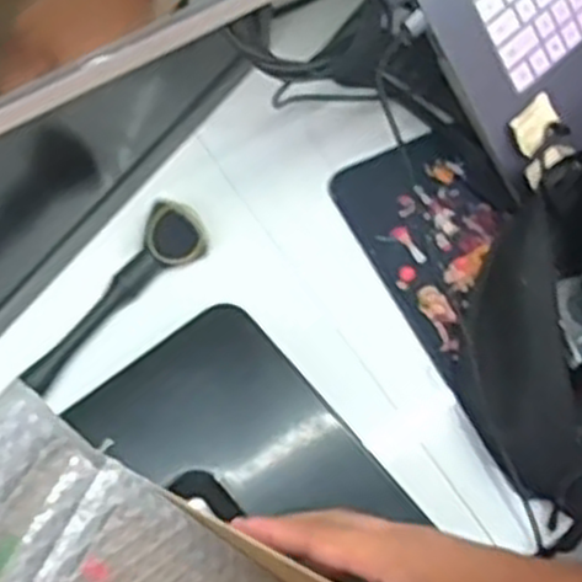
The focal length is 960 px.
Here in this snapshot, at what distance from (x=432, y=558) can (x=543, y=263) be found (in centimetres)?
29.9

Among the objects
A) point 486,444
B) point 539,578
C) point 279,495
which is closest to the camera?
point 539,578

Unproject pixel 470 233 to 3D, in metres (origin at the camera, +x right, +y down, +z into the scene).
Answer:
(0.141, -0.045, 0.754)

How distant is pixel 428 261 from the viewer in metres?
0.743

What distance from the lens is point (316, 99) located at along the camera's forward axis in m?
0.795

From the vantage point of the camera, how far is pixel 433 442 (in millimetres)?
684

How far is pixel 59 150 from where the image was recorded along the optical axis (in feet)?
2.439

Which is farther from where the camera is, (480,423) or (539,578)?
(480,423)

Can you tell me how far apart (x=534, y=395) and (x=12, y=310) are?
0.397 metres

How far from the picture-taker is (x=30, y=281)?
750mm

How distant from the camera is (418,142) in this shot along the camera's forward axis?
0.800 metres

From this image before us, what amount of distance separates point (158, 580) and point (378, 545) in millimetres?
107

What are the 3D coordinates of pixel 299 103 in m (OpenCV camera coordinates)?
(0.007, -0.153, 0.795)

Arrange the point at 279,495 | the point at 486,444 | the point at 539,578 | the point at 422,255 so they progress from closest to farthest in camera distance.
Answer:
the point at 539,578 < the point at 279,495 < the point at 486,444 < the point at 422,255

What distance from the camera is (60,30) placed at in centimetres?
53.9

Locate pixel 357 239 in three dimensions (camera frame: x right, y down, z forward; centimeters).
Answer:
(5.2, -4.0, 74.8)

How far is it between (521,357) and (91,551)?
35.1 cm

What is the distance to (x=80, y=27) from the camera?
0.544 m

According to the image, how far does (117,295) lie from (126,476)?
0.905 feet

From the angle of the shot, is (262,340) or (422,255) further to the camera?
(422,255)

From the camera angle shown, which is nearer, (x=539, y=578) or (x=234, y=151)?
(x=539, y=578)

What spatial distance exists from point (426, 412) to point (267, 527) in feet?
0.802

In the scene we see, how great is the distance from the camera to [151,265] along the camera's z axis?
0.721 metres
